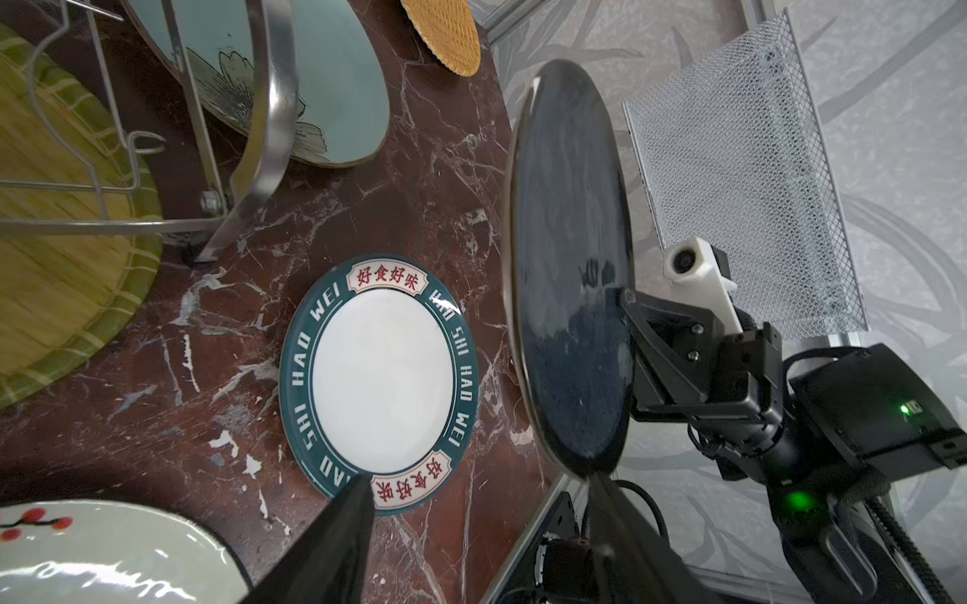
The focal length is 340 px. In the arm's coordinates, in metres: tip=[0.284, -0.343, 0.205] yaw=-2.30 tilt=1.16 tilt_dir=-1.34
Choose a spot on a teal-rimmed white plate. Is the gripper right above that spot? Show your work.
Teal-rimmed white plate: at (379, 384)
Going straight down, the gripper lands at: (222, 472)
Offset right in the picture ≈ 0.100 m
Offset up in the picture ≈ 0.060 m
Picture right, in the arm's axes = (cos(yaw), sin(yaw)) = (cos(-2.30), sin(-2.30)) = (-0.666, -0.746)
Picture up, in the arm's axes = (-sin(yaw), cos(yaw)) = (0.746, -0.666)
Move = offset right × picture right + offset up × picture up = 0.100 × (-0.666, -0.746) + 0.060 × (0.746, -0.666) = (-0.022, -0.115) m
Goal = tip + move = (0.284, -0.343) + (-0.022, -0.115) = (0.262, -0.458) m
Length of the move = √((-0.022)² + (-0.115)²) = 0.117 m
Lined up (within 0.02 m)? 0.117 ≥ 0.02, so no
